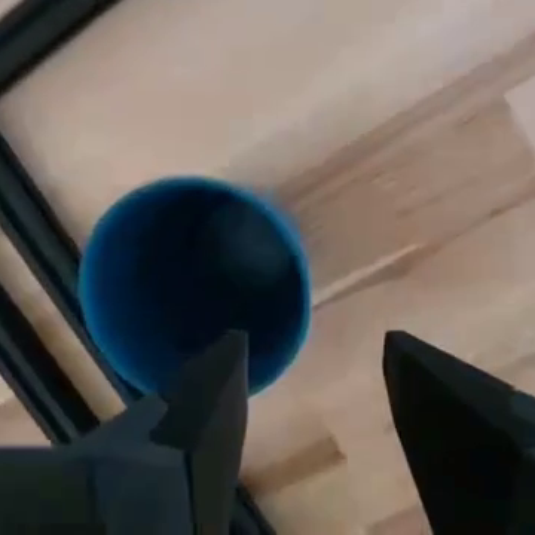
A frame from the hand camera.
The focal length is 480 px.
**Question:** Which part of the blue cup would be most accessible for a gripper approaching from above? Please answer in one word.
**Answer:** Rim

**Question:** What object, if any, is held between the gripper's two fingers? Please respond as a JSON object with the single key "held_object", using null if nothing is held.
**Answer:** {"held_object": null}

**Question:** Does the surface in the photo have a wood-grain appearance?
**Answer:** Yes, it does.

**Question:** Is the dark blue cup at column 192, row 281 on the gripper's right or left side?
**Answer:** Left

